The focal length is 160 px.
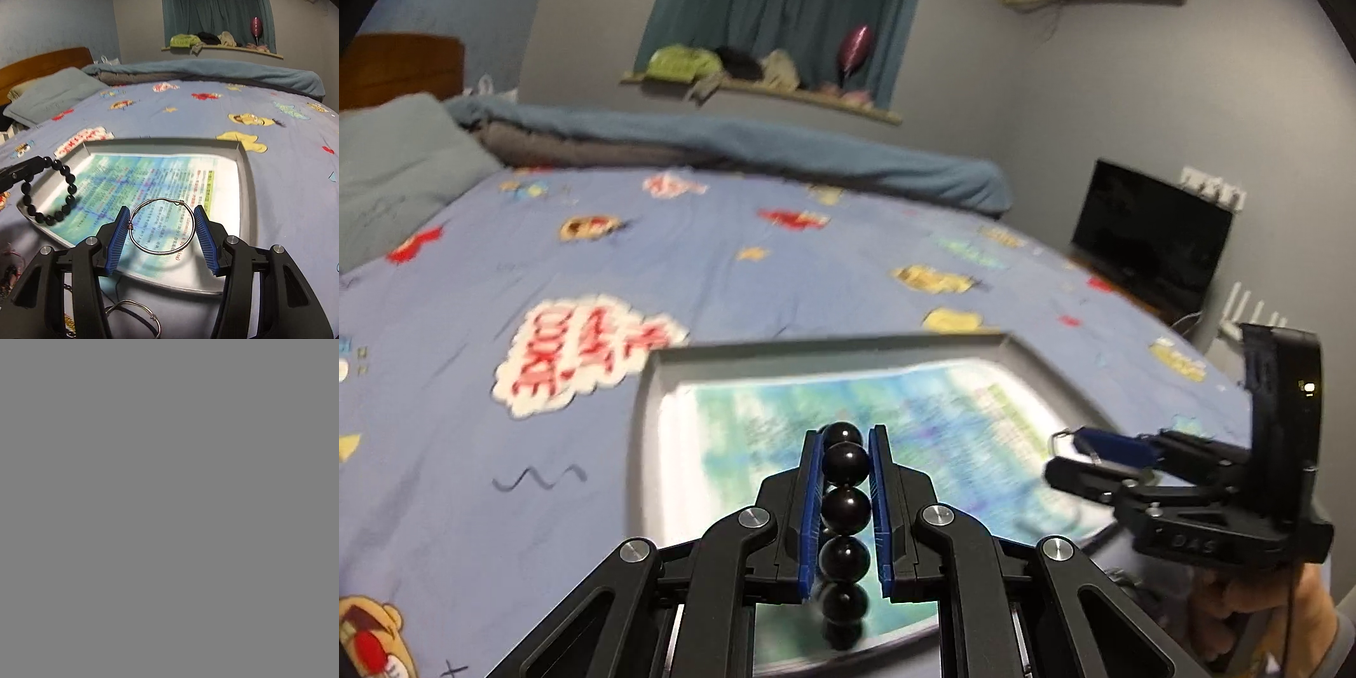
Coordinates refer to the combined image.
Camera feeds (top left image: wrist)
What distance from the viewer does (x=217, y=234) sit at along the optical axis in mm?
84

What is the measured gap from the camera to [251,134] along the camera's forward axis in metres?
0.30

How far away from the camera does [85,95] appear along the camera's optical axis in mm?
836

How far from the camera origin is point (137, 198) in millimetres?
195

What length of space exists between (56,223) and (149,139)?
0.19 m

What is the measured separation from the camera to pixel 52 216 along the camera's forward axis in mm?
178

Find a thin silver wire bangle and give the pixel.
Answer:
[163,227]

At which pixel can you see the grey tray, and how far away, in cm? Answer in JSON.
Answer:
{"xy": [246, 177], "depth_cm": 16.3}

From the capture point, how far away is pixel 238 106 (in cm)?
45.3

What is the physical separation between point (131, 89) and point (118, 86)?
0.25 m

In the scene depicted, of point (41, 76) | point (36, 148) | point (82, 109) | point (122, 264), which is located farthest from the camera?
point (41, 76)

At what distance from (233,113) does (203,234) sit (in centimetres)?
40.7

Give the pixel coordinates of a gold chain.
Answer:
[68,323]

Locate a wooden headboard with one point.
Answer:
(19,68)

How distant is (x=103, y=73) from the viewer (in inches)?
40.61

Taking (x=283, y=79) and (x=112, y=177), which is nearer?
(x=112, y=177)

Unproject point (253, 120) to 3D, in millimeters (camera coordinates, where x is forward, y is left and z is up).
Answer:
(357, -215, 124)

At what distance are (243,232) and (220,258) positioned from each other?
76 mm

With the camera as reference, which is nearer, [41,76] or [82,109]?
[82,109]

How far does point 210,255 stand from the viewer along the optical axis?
0.240 ft

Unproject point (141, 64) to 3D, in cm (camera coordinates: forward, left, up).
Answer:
(98.1, 19.7, 76.7)
